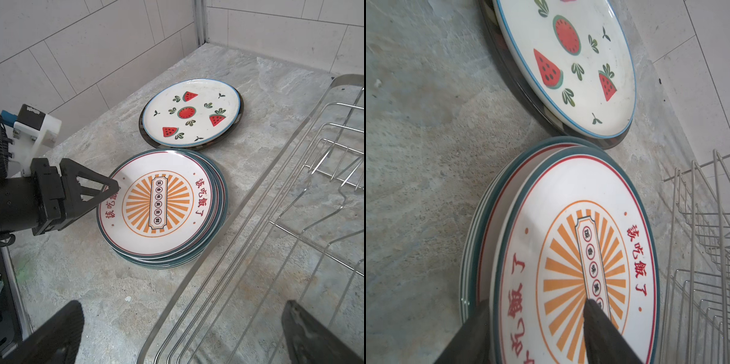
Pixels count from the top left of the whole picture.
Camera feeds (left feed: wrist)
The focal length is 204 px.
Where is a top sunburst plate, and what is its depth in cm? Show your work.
Pixel: (164, 208)
Opposite edges: (136, 257), (179, 152)
Size in pixels = √((179 - 136)² + (257 - 152)²) = 113 px
Real size ≈ 17.9 cm
Depth = focal length · real size / size in pixels = 204 · 17.9 / 113 = 32.3 cm
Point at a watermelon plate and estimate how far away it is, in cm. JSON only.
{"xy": [191, 113], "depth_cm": 44.1}
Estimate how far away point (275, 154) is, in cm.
36.3
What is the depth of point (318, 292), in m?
0.24
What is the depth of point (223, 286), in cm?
26.8
